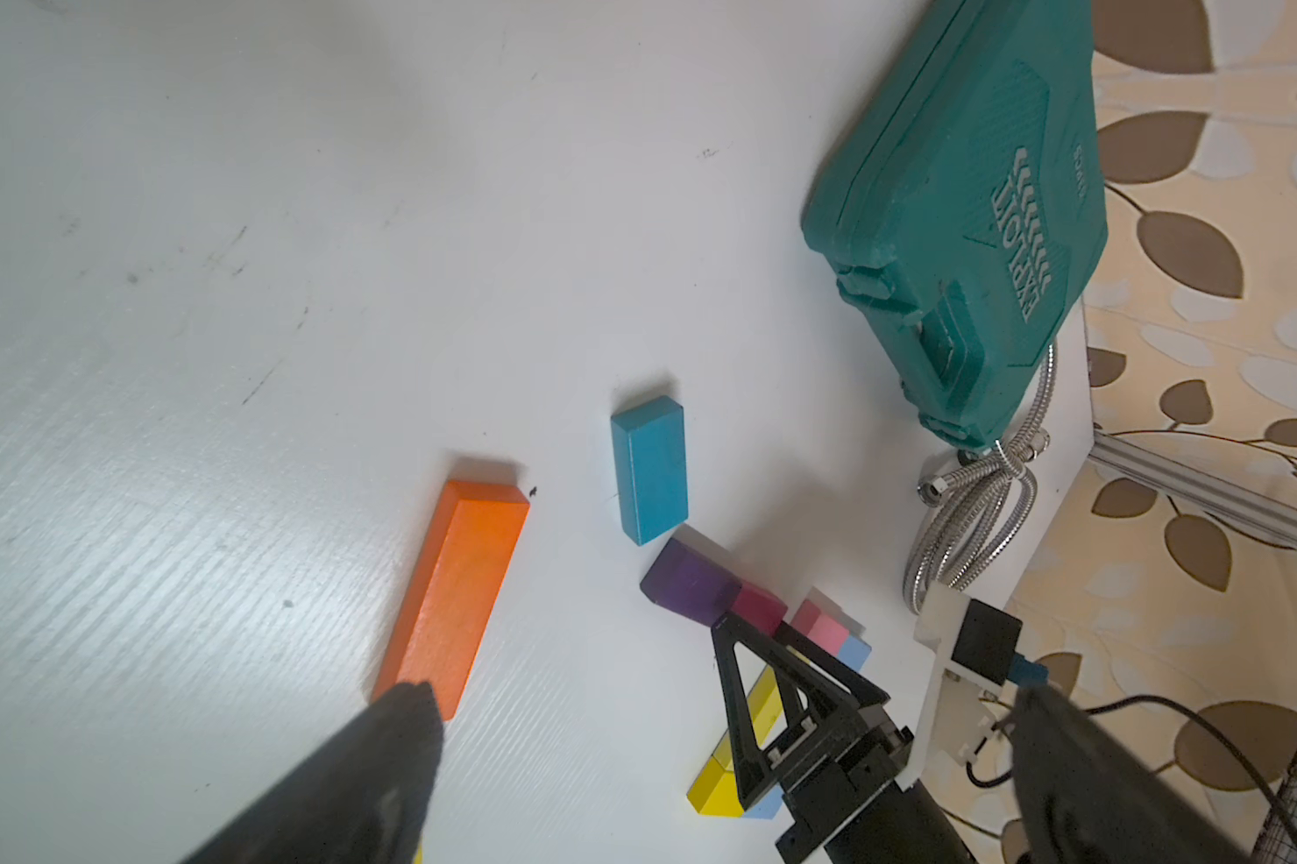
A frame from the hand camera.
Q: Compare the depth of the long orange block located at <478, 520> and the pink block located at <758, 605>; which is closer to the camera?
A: The long orange block
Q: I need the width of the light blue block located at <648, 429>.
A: 3.2 centimetres
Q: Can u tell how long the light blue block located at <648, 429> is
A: 6.2 centimetres
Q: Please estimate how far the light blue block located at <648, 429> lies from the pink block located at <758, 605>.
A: 14.8 centimetres
